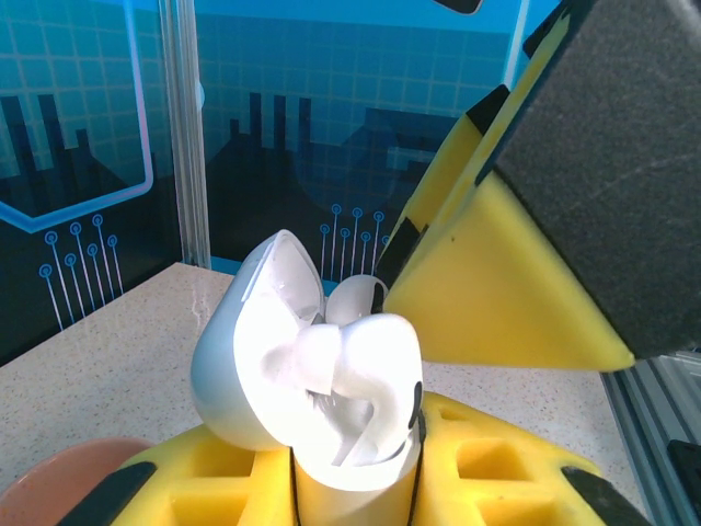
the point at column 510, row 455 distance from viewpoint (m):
0.073
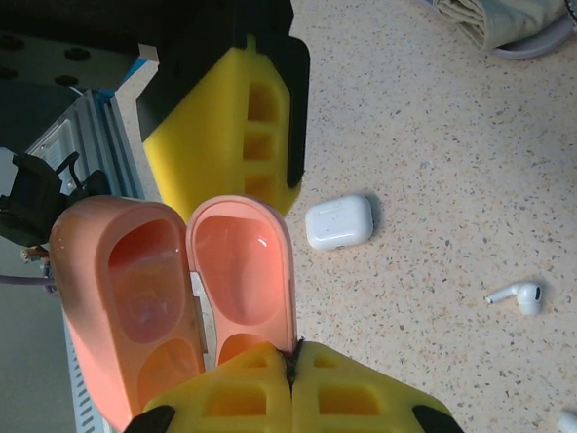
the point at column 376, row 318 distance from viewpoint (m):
0.301
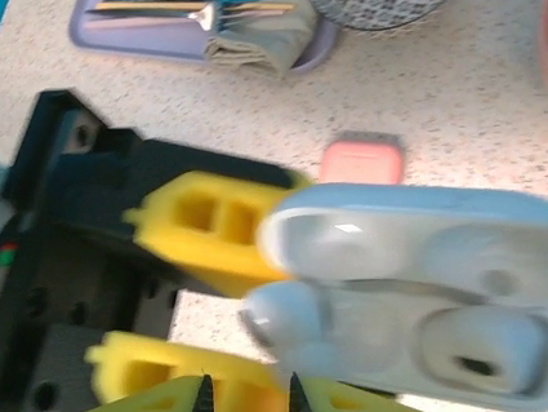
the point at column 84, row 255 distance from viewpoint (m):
0.122
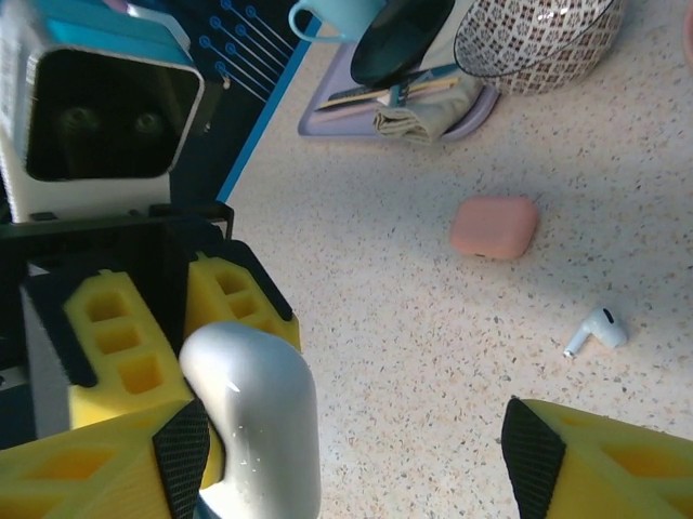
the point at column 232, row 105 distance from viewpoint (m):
0.736
